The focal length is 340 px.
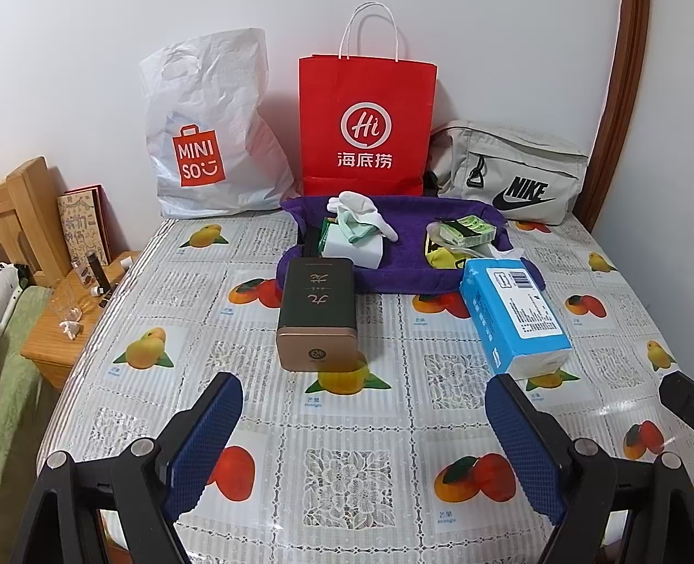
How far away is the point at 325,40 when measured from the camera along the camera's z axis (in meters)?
0.528

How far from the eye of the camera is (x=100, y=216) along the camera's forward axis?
0.703m

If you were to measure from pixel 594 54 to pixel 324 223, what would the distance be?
75.4cm

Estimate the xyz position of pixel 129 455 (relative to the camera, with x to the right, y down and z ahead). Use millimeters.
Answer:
(-56, 43, 64)

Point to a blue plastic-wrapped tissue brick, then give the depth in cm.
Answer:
(516, 321), 33.9 cm

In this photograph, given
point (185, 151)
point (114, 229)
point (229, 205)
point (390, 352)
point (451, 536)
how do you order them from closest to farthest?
point (451, 536), point (390, 352), point (185, 151), point (229, 205), point (114, 229)

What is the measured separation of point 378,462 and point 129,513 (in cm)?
27.2

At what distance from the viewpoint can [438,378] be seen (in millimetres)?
354

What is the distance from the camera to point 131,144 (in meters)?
0.628

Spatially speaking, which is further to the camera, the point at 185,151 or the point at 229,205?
the point at 229,205

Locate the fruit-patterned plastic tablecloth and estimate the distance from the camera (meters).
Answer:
(348, 470), 0.273 meters

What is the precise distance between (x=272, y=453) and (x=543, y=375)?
32.1 cm

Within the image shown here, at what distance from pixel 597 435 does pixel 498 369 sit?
155mm

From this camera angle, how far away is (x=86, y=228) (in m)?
0.695

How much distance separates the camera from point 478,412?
1.042ft

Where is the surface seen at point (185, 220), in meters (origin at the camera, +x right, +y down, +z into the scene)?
(-0.305, -0.116, 0.579)

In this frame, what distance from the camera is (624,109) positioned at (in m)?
0.527

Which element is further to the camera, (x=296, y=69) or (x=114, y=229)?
(x=114, y=229)

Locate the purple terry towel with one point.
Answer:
(408,222)

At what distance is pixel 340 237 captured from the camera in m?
0.468
